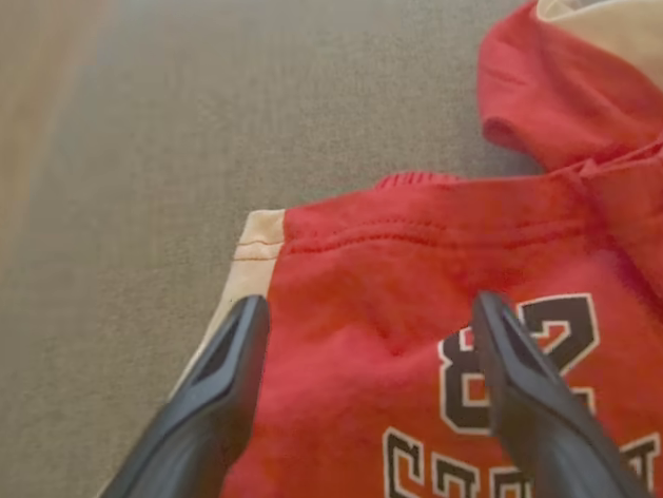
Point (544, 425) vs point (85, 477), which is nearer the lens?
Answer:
point (544, 425)
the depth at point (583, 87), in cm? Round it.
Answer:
13
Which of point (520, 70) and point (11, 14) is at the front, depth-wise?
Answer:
point (520, 70)
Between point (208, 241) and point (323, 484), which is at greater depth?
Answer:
point (208, 241)
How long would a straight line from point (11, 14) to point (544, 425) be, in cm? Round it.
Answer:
101
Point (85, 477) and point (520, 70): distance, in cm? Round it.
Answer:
17
